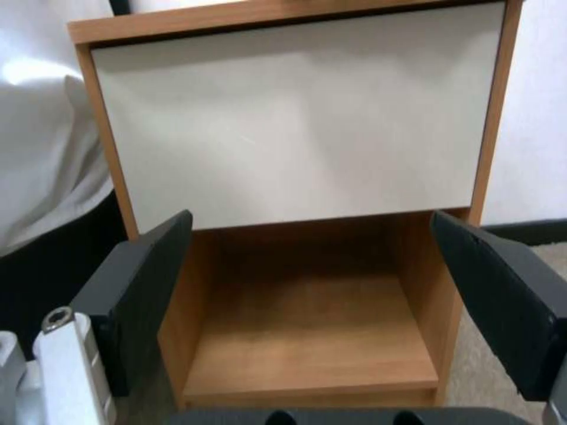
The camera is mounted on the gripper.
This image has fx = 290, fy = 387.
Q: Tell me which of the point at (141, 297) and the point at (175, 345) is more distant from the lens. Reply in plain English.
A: For the point at (141, 297) versus the point at (175, 345), the deeper object is the point at (175, 345).
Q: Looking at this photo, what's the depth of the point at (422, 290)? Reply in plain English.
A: The camera is separated from the point at (422, 290) by 43.7 cm.
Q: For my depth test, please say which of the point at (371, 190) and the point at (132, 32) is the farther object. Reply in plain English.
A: Given the point at (371, 190) and the point at (132, 32), the farther one from the lens is the point at (371, 190).
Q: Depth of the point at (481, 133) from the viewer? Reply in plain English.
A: From the viewpoint of this photo, the point at (481, 133) is 26.7 cm away.
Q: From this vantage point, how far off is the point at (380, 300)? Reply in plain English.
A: The estimated depth of the point at (380, 300) from the camera is 50.6 cm.
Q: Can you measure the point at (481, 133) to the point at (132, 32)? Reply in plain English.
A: The 3D distance between the point at (481, 133) and the point at (132, 32) comes to 31.1 cm.
